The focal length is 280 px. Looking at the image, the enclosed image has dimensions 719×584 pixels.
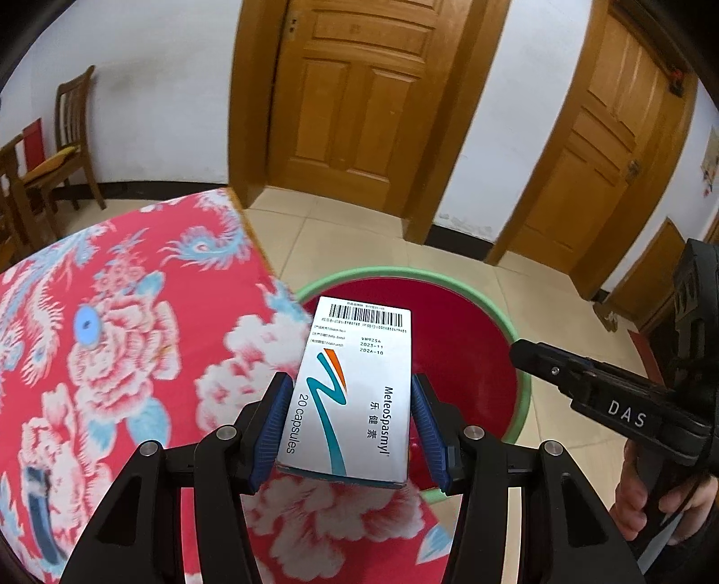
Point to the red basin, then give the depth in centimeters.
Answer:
(468, 355), 31.3 centimeters

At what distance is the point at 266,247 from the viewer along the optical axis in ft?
3.579

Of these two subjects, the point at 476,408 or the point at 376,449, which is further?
the point at 476,408

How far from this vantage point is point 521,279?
52.75 inches

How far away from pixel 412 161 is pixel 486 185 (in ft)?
1.253

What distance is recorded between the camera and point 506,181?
1.004 metres

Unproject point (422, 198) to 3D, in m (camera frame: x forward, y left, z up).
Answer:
(1.135, -0.303, 0.480)

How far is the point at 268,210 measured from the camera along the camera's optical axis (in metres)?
1.266

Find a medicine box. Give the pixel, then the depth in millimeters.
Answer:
(355, 391), 111 millimeters

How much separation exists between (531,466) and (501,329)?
0.222 metres

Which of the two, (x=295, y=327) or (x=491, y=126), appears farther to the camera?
(x=491, y=126)

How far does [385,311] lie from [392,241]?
1.189 metres

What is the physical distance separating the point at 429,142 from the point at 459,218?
0.387 meters

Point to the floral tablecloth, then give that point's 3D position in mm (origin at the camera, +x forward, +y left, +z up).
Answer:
(122, 342), at (159, 179, -27)

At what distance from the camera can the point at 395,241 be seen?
1.281 meters

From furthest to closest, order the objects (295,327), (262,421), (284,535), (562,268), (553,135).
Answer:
1. (562,268)
2. (553,135)
3. (295,327)
4. (284,535)
5. (262,421)

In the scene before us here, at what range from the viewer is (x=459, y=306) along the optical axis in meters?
0.302

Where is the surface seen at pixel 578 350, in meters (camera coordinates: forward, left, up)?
(1.082, -1.171, -0.224)

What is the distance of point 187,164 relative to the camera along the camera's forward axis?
1.063m

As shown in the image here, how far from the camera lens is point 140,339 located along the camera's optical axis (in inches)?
6.50
